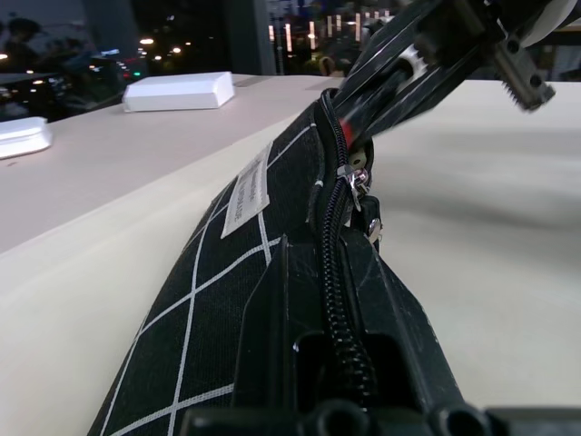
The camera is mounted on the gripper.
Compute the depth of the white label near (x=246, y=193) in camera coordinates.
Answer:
16.4 cm
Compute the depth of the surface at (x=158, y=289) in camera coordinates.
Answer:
18.6 cm
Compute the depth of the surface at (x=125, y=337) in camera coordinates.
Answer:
15.8 cm
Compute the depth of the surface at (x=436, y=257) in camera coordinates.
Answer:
19.5 cm
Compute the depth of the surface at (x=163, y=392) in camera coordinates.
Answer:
11.0 cm
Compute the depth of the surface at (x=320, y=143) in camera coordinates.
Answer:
13.2 cm
